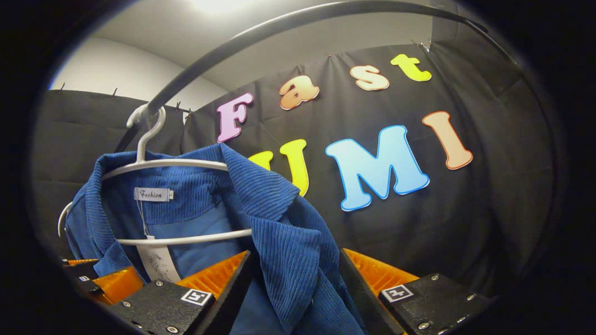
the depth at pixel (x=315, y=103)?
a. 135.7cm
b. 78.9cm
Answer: b
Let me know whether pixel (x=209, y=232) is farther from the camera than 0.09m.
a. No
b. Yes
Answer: b
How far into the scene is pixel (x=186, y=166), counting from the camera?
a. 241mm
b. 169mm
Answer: b
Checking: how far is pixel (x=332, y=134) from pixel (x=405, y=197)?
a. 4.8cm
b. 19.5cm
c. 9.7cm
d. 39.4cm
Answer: d
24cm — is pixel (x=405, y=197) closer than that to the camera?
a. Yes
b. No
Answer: b
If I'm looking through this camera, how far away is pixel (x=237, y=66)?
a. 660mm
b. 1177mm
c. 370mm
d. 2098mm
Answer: d
